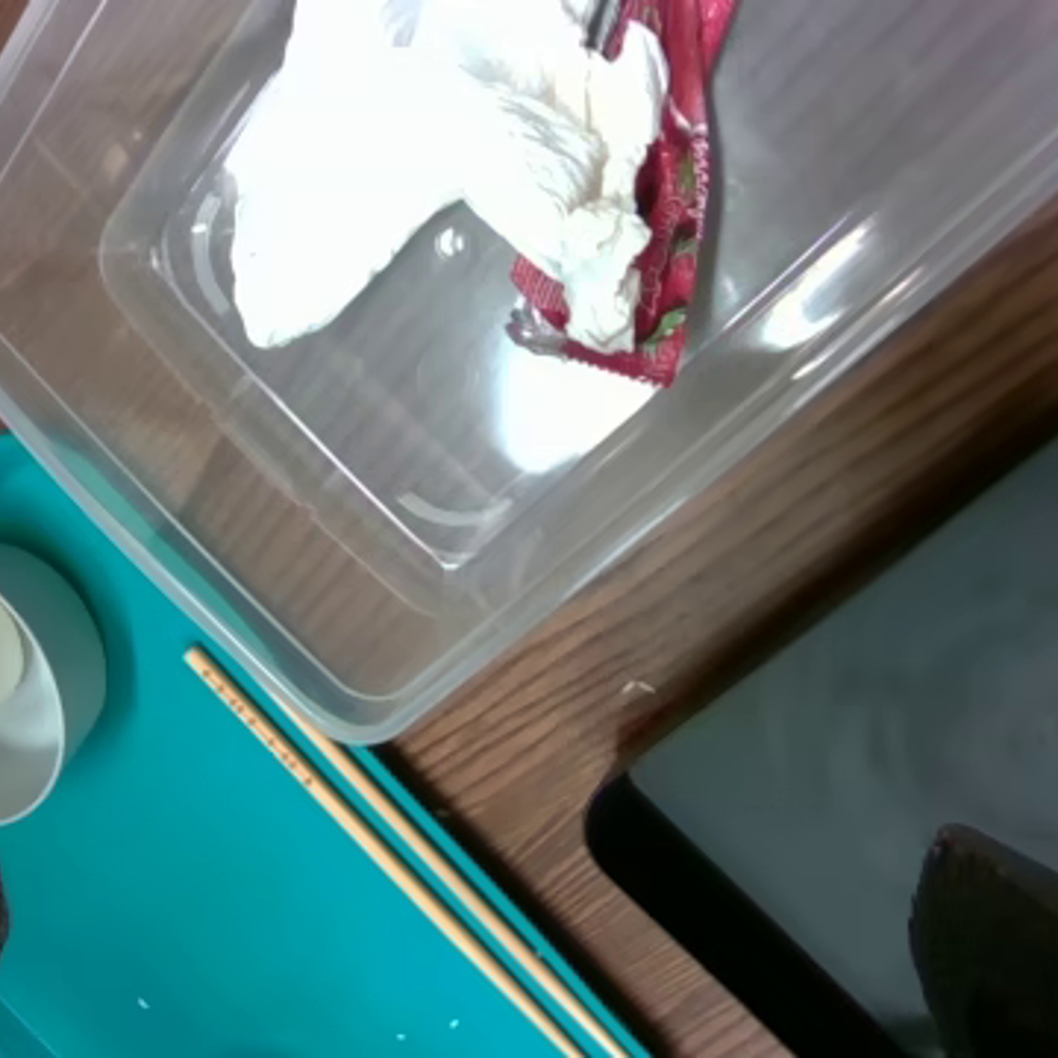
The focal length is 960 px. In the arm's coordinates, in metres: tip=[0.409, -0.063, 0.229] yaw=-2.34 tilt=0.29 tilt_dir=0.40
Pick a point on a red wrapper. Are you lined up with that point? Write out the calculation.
Red wrapper: pixel (674, 207)
Spot straight below the gripper: (645, 418)
Gap right in the image ~ 0.005 m
Gap up in the image ~ 0.065 m
Image right, in the arm's axes = (cos(yaw), sin(yaw)) = (cos(-2.34), sin(-2.34)) = (-0.696, -0.718)
Image up, in the arm's axes = (-sin(yaw), cos(yaw)) = (0.718, -0.696)
Move = gap right * image right + gap up * image up = 0.005 * (-0.696, -0.718) + 0.065 * (0.718, -0.696) = (0.043, -0.049) m
New position = tip + move = (0.409, -0.063) + (0.043, -0.049) = (0.452, -0.112) m
Distance to move = sqrt(0.043**2 + (-0.049)**2) = 0.065 m
Lined up (within 0.02 m)? 0.065 >= 0.02, so no
